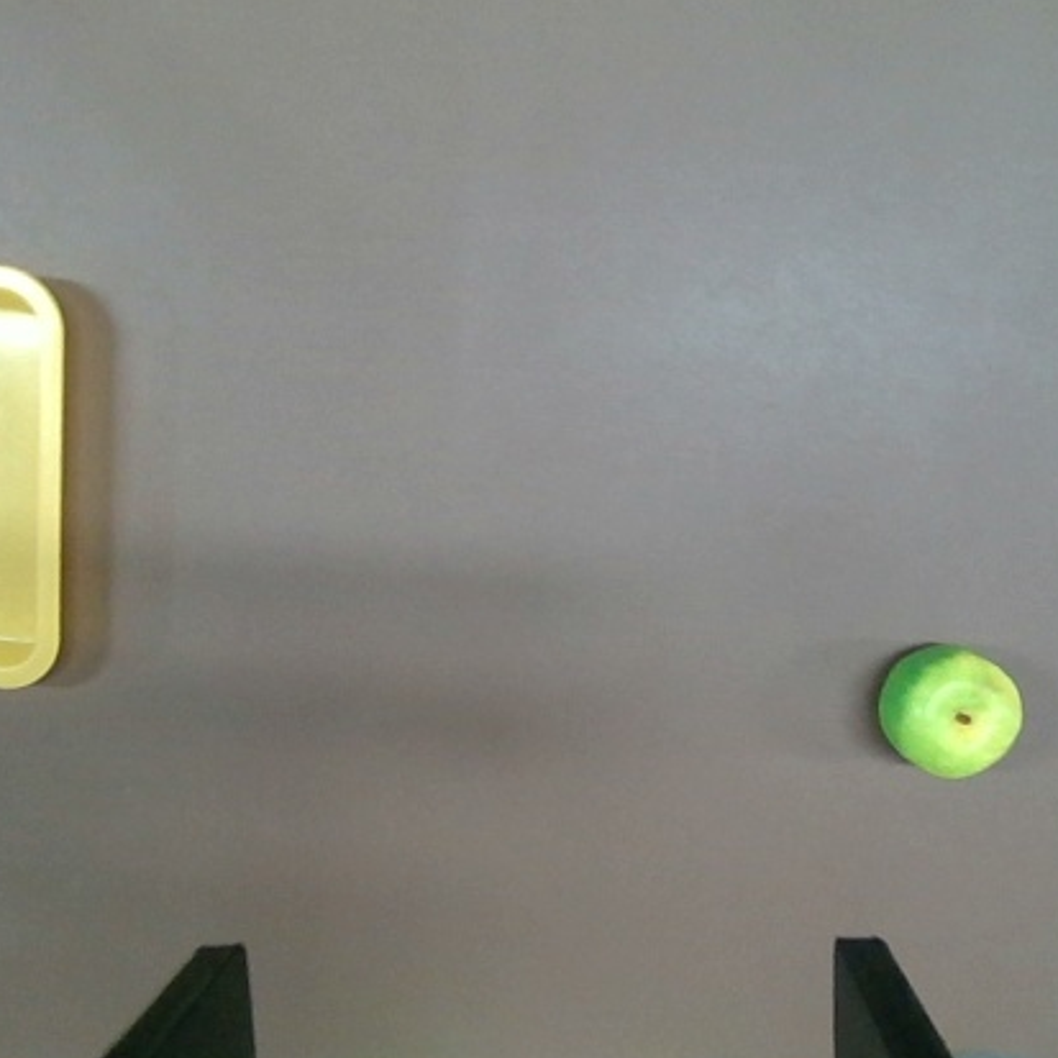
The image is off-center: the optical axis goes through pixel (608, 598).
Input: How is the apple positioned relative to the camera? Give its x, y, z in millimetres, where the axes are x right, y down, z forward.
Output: [200, 65, 584]
